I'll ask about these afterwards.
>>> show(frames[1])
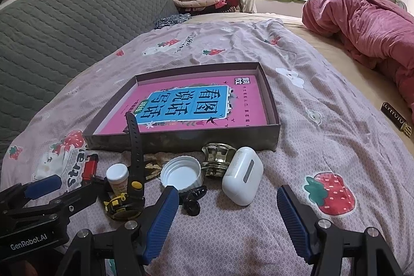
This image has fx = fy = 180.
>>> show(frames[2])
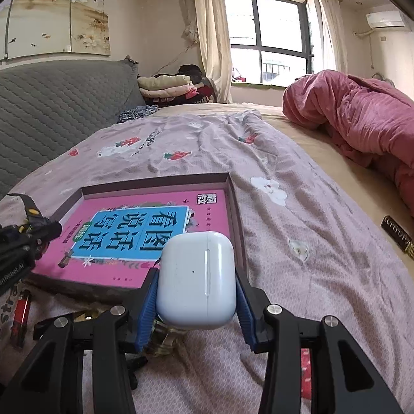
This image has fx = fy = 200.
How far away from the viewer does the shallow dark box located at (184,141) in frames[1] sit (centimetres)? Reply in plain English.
Approximately 21.4 cm.
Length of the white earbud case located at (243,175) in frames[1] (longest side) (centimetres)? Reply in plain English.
Around 5.6 cm long.
